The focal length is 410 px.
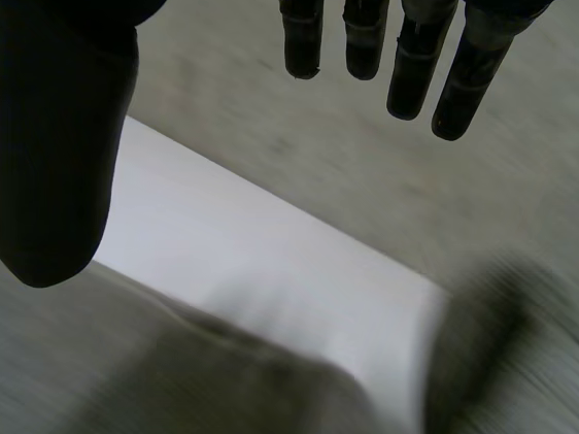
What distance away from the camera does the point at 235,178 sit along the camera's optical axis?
61.6 centimetres

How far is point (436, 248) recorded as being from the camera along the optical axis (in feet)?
2.01

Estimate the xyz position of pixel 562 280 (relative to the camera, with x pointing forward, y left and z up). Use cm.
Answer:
(58.5, -39.4, -9.3)

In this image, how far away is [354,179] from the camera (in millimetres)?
610

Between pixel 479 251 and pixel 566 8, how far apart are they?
1.077 ft

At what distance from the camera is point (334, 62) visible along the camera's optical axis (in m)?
0.57

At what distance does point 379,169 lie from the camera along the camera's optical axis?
59.9cm

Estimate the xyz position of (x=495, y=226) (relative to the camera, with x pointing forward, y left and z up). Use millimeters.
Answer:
(586, -296, -13)

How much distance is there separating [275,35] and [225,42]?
0.08 m

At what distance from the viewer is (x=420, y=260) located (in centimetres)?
62.0

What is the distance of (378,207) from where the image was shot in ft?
2.01

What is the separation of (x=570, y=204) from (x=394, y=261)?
250 mm

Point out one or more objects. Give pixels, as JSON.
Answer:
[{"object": "towel", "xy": [144, 389]}]

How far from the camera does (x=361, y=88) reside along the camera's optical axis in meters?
0.57

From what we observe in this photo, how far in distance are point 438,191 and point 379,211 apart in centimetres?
8.9
